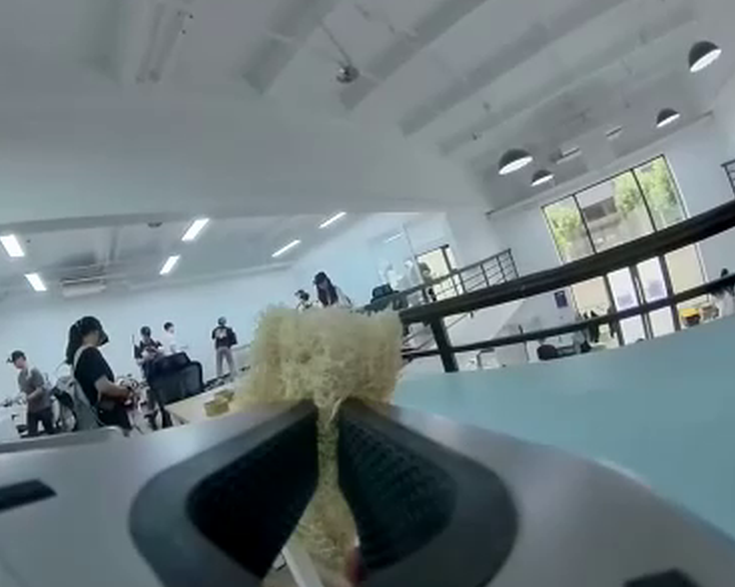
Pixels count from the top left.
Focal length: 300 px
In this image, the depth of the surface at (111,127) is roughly 161 cm.
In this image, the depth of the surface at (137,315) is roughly 463 cm.
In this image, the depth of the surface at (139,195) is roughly 176 cm.
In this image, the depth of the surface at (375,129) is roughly 451 cm.
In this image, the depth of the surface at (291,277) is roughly 641 cm.
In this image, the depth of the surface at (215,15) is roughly 166 cm.
